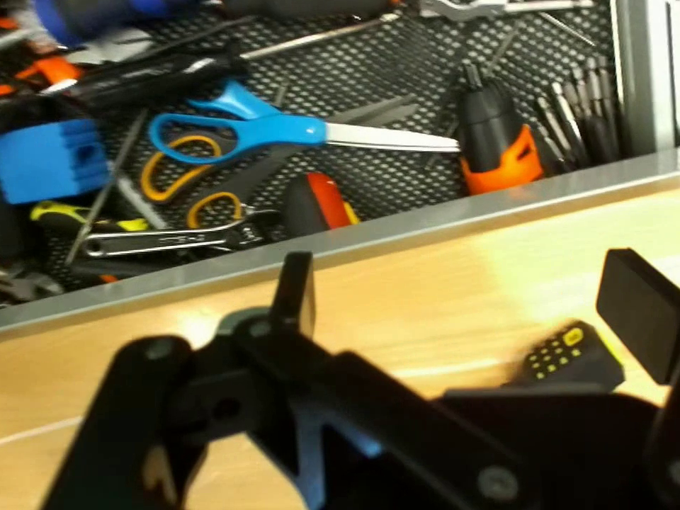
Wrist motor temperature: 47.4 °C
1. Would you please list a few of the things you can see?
Scissors, an adjustable wrench, screwdrivers, a blue plastic object, a black gripper.
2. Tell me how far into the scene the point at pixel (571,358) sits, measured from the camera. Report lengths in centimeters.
25.7cm
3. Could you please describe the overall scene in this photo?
An open drawer with a black textured liner holds a jumble of hand tools and other items. Below it is a light wooden surface with a black and yellow object resting on it. Parts of a black gripper fill much of the lower foreground.
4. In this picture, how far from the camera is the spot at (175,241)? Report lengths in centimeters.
41.9cm
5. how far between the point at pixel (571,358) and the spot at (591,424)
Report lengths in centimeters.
19.3cm
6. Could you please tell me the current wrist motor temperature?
The wrist motor temperature is 47.4 °C.
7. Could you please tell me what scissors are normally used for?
Scissors are normally used for cutting materials such as paper, tape or string.
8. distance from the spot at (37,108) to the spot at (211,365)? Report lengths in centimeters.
36.6cm
